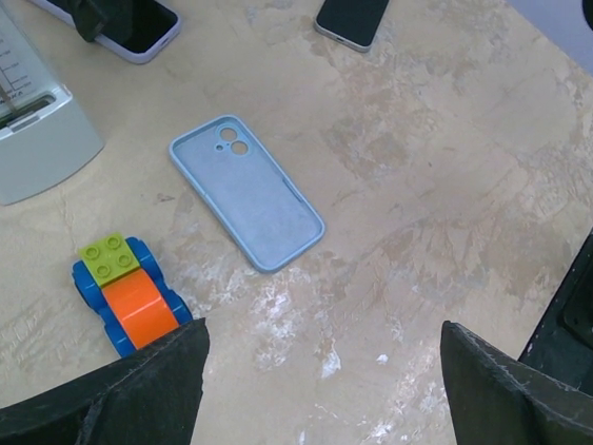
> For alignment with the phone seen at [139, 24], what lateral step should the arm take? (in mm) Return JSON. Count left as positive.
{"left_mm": 197}
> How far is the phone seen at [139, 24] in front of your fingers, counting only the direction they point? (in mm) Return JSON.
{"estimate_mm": 385}
